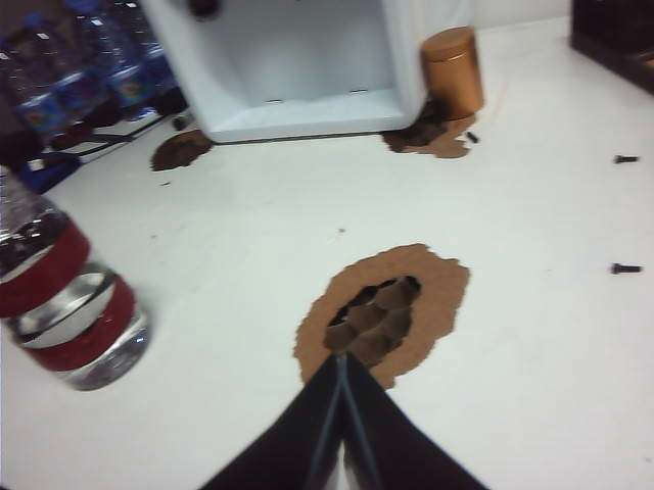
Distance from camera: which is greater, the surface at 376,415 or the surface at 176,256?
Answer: Given the surface at 376,415 and the surface at 176,256, the farther one from the lens is the surface at 176,256.
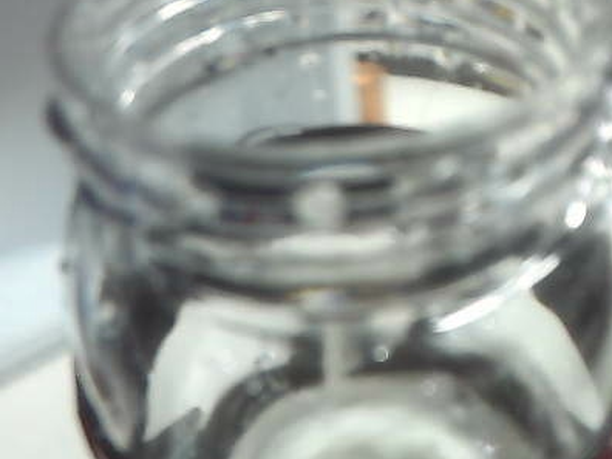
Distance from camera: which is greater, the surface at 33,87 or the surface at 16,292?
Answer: Given the surface at 33,87 and the surface at 16,292, the farther one from the lens is the surface at 16,292.
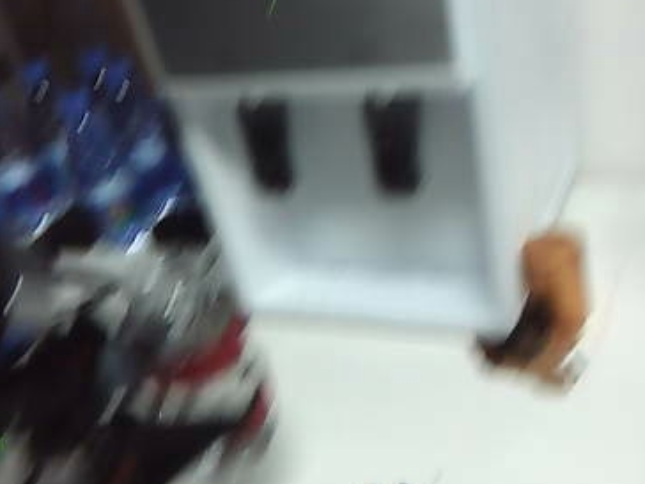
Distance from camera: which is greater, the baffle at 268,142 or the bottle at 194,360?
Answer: Given the baffle at 268,142 and the bottle at 194,360, the farther one from the lens is the baffle.
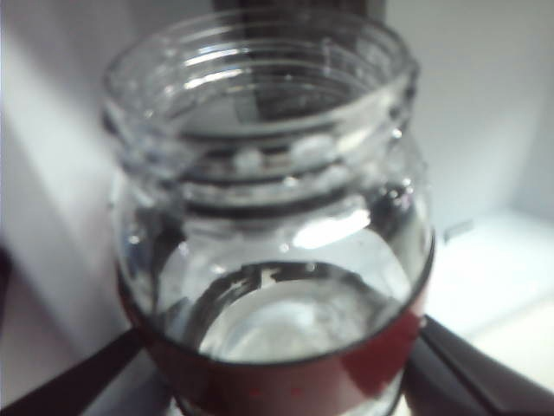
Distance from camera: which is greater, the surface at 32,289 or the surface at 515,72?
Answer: Given the surface at 32,289 and the surface at 515,72, the farther one from the lens is the surface at 32,289.
